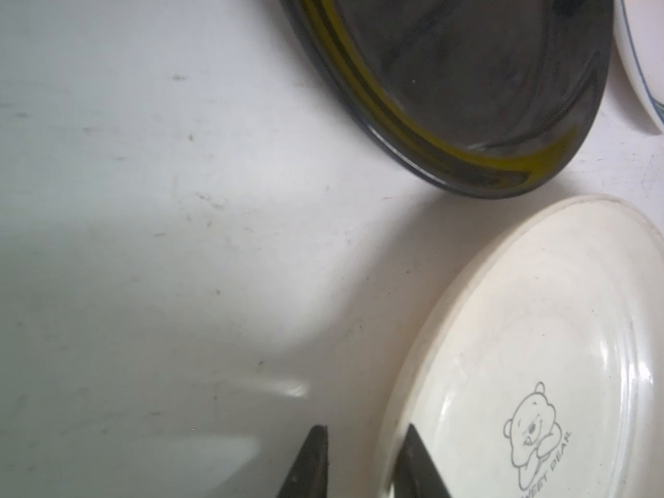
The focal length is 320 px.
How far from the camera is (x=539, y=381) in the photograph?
130mm

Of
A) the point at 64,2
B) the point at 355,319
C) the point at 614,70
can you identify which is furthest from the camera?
the point at 614,70

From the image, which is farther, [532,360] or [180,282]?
[532,360]

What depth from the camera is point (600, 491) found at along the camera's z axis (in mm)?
155

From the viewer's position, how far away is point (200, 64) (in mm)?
83

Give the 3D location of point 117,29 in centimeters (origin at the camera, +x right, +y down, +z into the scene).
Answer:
(-4.6, -4.5, 7.7)

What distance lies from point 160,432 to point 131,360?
0.02m

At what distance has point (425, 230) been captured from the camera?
10.9 cm

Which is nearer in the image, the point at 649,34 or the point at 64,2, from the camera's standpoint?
the point at 64,2

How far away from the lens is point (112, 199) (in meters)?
0.08

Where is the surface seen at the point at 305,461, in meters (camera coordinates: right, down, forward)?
(-0.006, 0.047, 0.076)

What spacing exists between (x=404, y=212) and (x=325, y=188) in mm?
28

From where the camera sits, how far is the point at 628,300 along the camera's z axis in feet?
0.47

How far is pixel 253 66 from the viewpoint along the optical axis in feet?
0.28

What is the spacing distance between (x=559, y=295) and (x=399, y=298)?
0.08 metres

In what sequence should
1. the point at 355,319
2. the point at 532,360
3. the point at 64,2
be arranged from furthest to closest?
the point at 532,360, the point at 355,319, the point at 64,2

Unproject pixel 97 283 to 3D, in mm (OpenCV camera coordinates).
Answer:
(-51, 7, 77)

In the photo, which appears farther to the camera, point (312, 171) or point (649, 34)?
point (649, 34)

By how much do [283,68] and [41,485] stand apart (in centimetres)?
10.6

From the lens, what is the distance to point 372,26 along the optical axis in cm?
9.0

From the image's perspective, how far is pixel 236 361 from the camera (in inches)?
3.51

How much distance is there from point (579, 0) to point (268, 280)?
0.16 m

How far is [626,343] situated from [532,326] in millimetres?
74
